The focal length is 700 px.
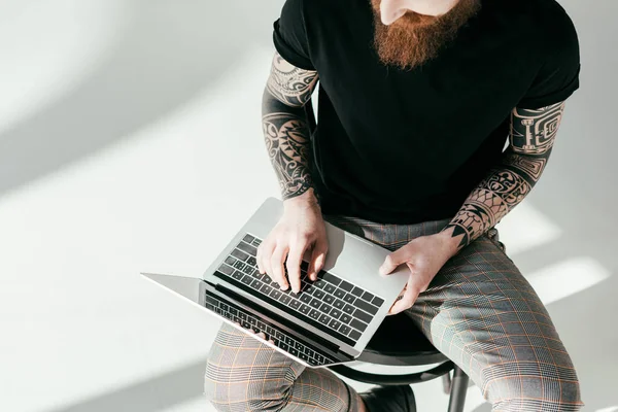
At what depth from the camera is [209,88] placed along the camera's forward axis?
2623 millimetres

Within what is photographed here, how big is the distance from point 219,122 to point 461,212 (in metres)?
1.30

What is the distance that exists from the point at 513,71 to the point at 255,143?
4.26ft

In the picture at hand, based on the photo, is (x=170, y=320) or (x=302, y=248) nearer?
(x=302, y=248)

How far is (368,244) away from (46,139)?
5.01 feet

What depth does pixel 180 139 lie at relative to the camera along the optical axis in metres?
2.48

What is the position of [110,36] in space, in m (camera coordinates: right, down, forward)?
(-0.78, -0.66, 2.76)

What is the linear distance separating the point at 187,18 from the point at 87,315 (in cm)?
133

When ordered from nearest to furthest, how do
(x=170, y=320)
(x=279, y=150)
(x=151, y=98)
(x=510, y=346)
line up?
1. (x=510, y=346)
2. (x=279, y=150)
3. (x=170, y=320)
4. (x=151, y=98)

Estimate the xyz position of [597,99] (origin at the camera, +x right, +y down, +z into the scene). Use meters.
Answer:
(0.92, -0.34, 2.24)

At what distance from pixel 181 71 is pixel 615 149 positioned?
1.55 metres

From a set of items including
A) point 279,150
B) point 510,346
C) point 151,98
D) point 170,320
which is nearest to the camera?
point 510,346

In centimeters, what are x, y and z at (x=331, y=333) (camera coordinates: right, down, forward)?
(4, 24, 133)

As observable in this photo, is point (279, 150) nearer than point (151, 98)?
Yes

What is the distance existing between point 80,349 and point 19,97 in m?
1.11

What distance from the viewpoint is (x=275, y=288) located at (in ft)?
4.58

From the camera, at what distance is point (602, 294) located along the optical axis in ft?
6.80

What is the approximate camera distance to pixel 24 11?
2.84 metres

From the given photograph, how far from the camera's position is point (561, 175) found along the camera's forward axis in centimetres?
229

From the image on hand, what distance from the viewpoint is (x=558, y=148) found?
91.2 inches

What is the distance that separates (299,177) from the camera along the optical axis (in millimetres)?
1539

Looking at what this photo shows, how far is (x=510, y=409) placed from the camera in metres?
1.27

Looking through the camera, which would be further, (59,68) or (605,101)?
(59,68)
